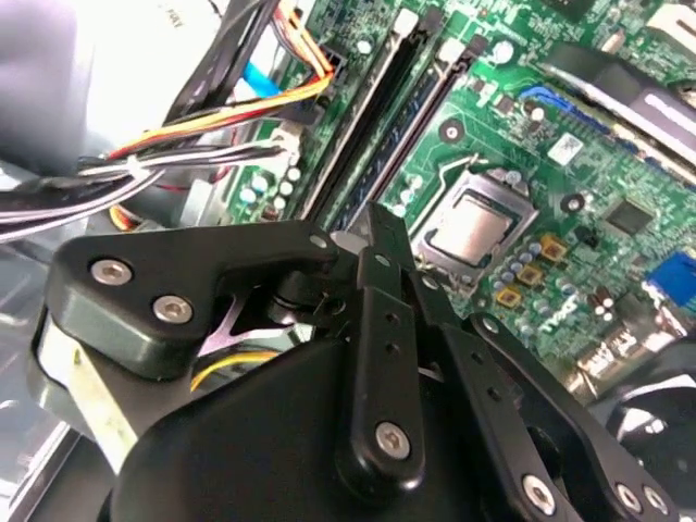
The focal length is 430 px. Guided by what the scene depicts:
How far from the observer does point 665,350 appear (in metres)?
0.20

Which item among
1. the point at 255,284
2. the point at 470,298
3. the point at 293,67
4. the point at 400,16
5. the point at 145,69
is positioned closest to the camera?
the point at 255,284

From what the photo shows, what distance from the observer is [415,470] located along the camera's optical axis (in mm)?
63

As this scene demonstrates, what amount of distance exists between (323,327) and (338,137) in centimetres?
11.2

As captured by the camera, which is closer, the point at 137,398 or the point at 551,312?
the point at 137,398

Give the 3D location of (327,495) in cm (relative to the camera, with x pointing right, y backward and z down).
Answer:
(-0.3, -6.1, 3.4)

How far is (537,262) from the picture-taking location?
238mm

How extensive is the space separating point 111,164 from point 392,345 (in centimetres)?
13.2

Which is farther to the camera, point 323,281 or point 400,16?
point 400,16

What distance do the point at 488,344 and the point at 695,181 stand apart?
87mm

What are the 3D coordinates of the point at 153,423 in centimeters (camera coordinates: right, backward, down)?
(-3.0, -6.7, 2.6)

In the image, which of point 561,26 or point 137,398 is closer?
point 137,398

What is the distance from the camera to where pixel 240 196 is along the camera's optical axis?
0.720 ft

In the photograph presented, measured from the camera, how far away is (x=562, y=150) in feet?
0.67

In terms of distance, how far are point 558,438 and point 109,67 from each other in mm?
241

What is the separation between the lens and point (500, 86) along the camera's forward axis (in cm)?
18.9

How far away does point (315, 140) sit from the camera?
0.21m

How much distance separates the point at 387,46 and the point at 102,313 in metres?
0.15

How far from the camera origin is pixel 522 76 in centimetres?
18.6

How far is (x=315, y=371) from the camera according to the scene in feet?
0.26

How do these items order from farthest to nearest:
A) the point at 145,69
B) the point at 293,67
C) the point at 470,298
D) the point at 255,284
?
the point at 470,298 → the point at 145,69 → the point at 293,67 → the point at 255,284

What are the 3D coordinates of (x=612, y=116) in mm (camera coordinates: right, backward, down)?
(81, -129, -43)

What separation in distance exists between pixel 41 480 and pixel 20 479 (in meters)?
0.07
